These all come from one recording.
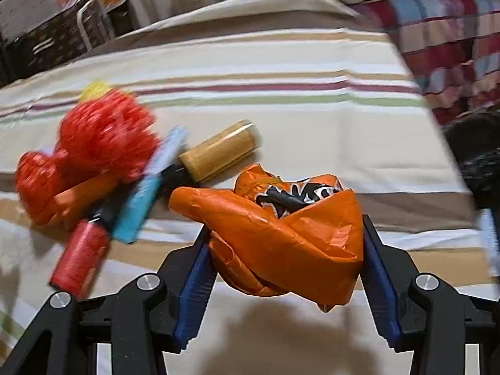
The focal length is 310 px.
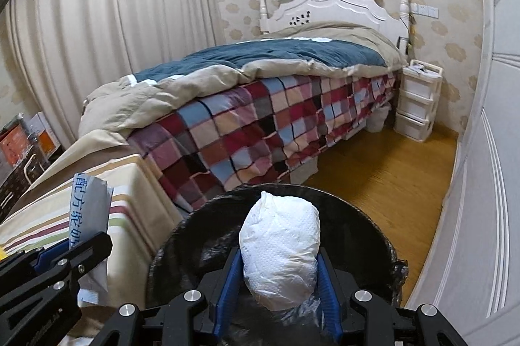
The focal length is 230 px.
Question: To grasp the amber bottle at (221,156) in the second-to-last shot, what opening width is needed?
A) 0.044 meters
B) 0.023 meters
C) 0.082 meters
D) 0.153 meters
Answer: B

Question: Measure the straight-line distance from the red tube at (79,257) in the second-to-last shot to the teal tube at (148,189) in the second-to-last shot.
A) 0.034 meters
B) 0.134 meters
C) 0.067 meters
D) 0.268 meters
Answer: C

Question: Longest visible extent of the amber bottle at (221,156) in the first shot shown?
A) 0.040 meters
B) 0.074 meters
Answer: B

